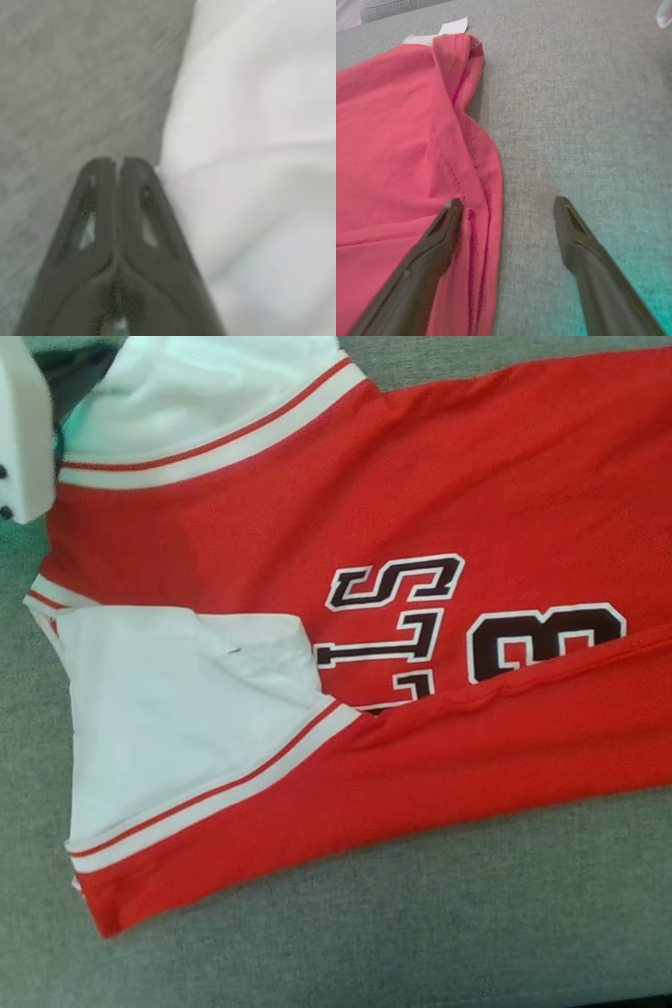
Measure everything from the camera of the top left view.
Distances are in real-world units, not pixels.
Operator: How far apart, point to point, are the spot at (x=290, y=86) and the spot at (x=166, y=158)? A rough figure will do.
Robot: 3 centimeters.
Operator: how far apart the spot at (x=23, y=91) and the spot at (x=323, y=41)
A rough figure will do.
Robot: 6 centimeters.
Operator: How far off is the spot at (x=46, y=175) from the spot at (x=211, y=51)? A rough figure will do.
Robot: 4 centimeters.
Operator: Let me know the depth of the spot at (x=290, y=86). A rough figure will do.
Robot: 11 centimeters.
